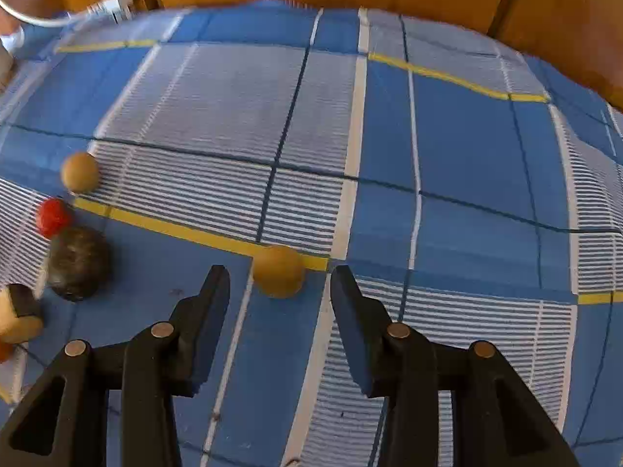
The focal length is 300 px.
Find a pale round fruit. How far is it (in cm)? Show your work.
Position in the image: (279, 269)
Edge pixels: (278, 245), (278, 298)
Size in pixels = 298 − 245 = 53 px
True size ≈ 2.3 cm
Distance from the camera = focal length × true size ÷ size in pixels = 300 × 2.3 ÷ 53 = 13.0 cm
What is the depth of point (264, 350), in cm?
12.2
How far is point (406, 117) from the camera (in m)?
0.172
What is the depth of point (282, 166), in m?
0.161
